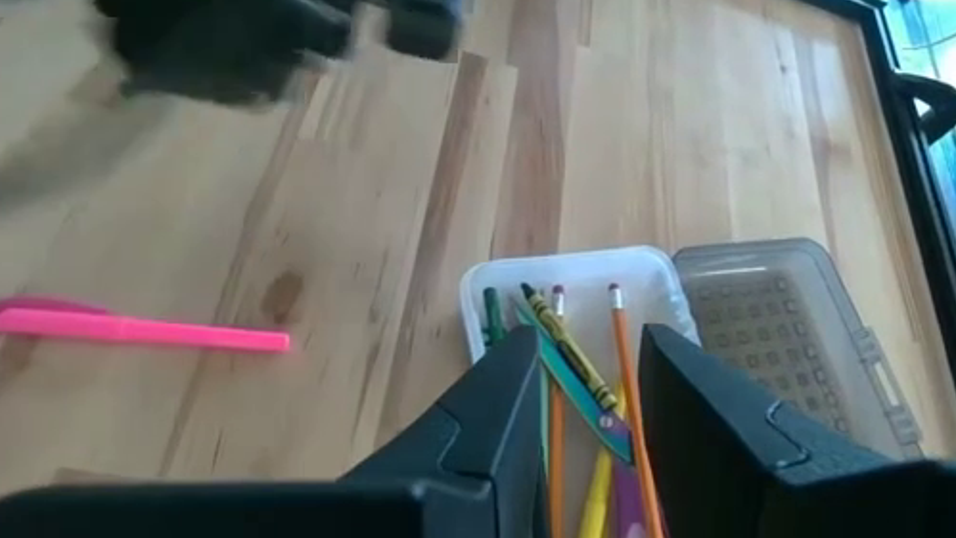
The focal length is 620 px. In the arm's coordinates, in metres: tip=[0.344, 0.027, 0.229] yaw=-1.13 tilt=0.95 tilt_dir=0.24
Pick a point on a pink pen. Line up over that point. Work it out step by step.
Pink pen: at (45, 316)
Spot straight below the gripper: (417, 526)
Error right in the picture ≈ -0.184 m
Error up in the picture ≈ 0.078 m
Picture right, in the arm's axes = (cos(yaw), sin(yaw)) = (cos(-1.13), sin(-1.13)) = (0.427, -0.904)
Picture up, in the arm's axes = (-sin(yaw), cos(yaw)) = (0.904, 0.427)
Move = error right × picture right + error up × picture up = -0.184 × (0.427, -0.904) + 0.078 × (0.904, 0.427) = (-0.008, 0.200) m
Goal = tip + move = (0.344, 0.027) + (-0.008, 0.200) = (0.336, 0.227) m
Length of the move = √((-0.008)² + 0.200²) = 0.200 m
Lined up to begin with (within 0.02 m)? 0.200 ≥ 0.02, so no
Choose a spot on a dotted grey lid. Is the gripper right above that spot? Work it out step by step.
Dotted grey lid: at (780, 326)
Spot straight below the gripper: (417, 526)
Error right in the picture ≈ 0.234 m
Error up in the picture ≈ 0.136 m
Picture right, in the arm's axes = (cos(yaw), sin(yaw)) = (cos(-1.13), sin(-1.13)) = (0.427, -0.904)
Picture up, in the arm's axes = (-sin(yaw), cos(yaw)) = (0.904, 0.427)
Move = error right × picture right + error up × picture up = 0.234 × (0.427, -0.904) + 0.136 × (0.904, 0.427) = (0.223, -0.153) m
Goal = tip + move = (0.344, 0.027) + (0.223, -0.153) = (0.567, -0.126) m
Length of the move = √(0.223² + (-0.153)²) = 0.270 m
Lined up (within 0.02 m)? 0.270 ≥ 0.02, so no
